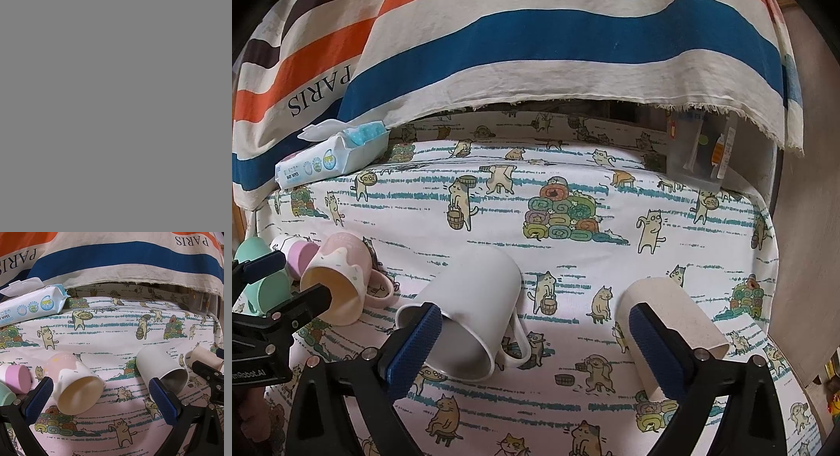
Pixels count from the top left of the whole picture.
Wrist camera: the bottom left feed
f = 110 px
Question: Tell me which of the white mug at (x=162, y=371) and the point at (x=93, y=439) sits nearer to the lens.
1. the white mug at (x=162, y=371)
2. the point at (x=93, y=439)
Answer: 2.

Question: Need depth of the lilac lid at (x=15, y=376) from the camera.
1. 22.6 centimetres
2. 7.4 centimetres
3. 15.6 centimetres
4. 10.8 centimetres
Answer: 3.

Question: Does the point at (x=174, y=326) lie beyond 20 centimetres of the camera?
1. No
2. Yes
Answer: 2.

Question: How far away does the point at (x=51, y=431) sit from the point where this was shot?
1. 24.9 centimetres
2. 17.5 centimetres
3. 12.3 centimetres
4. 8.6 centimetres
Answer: 3.

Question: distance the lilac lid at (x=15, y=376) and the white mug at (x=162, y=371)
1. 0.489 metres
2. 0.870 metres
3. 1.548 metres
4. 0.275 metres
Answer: 4.

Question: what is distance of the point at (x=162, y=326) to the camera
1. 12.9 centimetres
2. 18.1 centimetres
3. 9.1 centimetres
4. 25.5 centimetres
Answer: 4.

